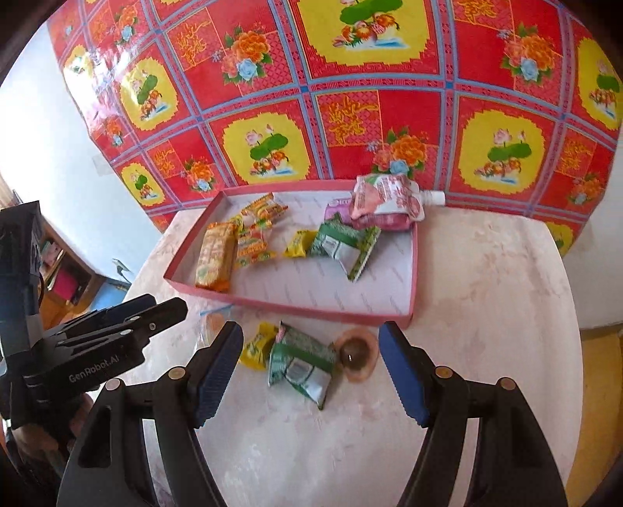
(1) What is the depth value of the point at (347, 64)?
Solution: 16.9 centimetres
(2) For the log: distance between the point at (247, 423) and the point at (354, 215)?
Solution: 21.9 centimetres
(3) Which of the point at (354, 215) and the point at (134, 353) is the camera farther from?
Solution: the point at (354, 215)
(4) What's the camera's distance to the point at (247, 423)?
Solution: 16.7 centimetres
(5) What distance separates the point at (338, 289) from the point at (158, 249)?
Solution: 31.1 centimetres
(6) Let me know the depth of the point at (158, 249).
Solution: 34.5 centimetres
